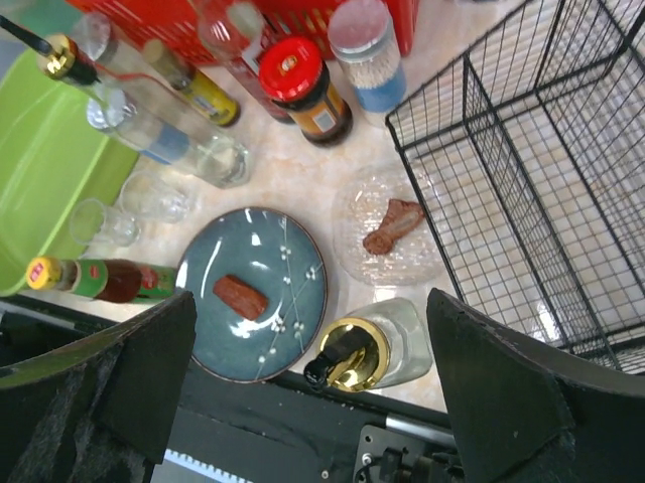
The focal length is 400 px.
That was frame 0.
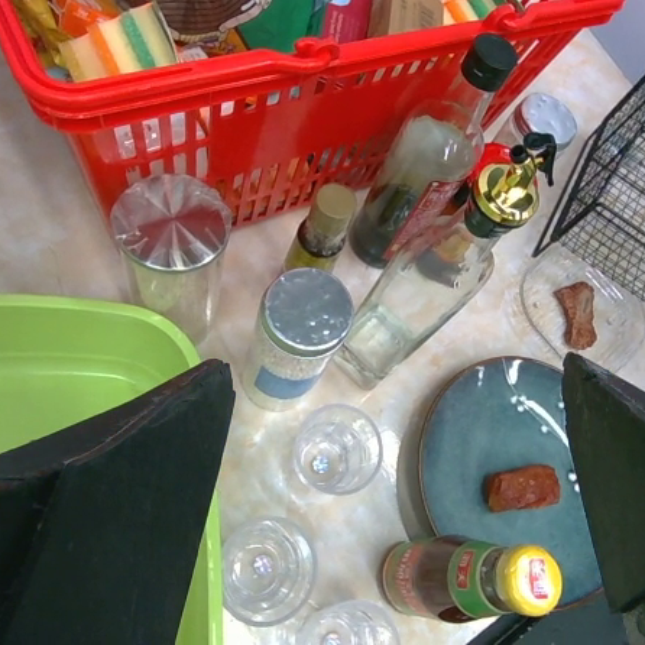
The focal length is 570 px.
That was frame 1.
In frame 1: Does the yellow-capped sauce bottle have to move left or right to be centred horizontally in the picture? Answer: left
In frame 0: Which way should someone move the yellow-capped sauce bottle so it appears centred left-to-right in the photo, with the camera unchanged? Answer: right
